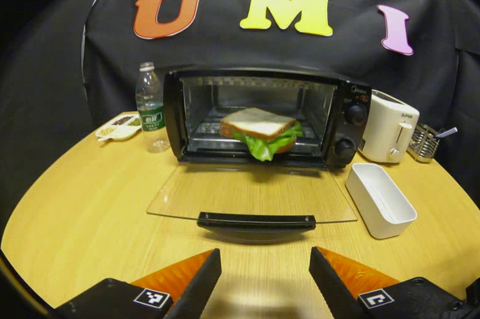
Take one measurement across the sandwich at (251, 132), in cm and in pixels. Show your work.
Actual size ≈ 13.6 cm
Edges: (220, 123), (293, 144)
Apparent size = √((293 - 220)² + (144 - 123)²) = 76 px
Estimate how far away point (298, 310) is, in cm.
15.5
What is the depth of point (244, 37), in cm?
51.6
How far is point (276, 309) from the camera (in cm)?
15.6
